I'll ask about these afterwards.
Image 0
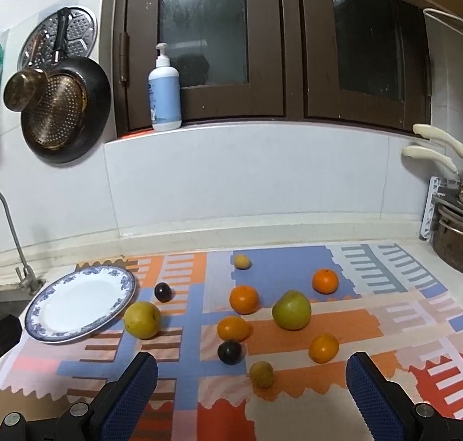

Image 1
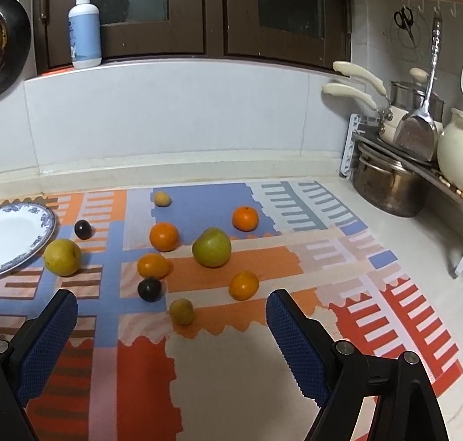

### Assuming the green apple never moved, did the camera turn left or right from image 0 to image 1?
right

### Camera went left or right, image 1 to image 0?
left

